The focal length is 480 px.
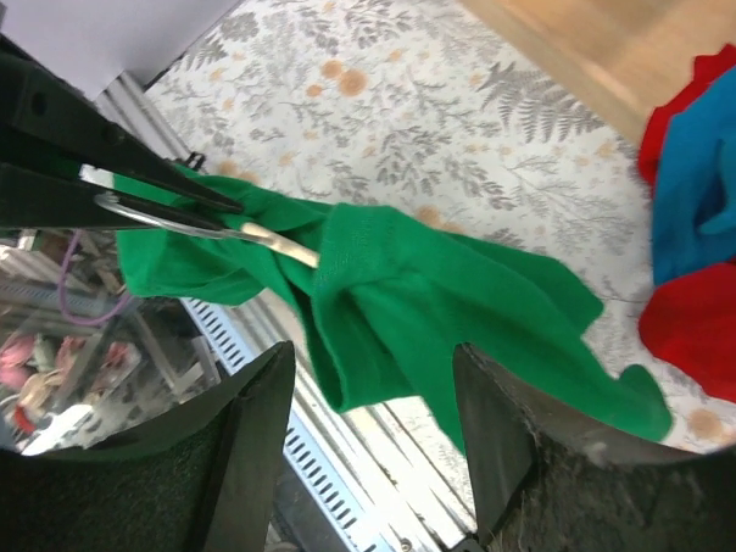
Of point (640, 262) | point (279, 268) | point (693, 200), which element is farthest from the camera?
point (640, 262)

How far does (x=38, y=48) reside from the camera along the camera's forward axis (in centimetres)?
66.4

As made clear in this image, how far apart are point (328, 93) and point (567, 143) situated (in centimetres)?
32.0

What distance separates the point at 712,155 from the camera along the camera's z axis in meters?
0.46

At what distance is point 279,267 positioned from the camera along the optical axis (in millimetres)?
257

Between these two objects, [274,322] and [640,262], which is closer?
[640,262]

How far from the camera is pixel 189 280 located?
0.954ft

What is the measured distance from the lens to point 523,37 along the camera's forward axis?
573mm

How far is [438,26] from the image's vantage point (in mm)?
638

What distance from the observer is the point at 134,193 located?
0.744 ft

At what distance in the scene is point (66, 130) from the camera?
0.558ft

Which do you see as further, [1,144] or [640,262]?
[640,262]

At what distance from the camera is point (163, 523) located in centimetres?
6.1

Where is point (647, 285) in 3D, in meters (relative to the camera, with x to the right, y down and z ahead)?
(0.299, 0.010, 0.502)

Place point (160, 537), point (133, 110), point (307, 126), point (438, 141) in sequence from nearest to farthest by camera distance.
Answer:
point (160, 537) < point (438, 141) < point (307, 126) < point (133, 110)

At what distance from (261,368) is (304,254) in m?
0.12

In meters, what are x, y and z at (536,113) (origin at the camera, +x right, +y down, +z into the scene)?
(0.205, -0.197, 0.576)

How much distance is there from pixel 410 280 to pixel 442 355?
3.5 cm

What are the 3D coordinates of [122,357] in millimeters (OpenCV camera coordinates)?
(-334, 111, 648)

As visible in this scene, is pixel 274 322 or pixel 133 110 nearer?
pixel 274 322

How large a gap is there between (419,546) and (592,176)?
0.45 meters

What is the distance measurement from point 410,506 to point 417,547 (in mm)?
42

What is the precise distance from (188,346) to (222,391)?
56.9 centimetres
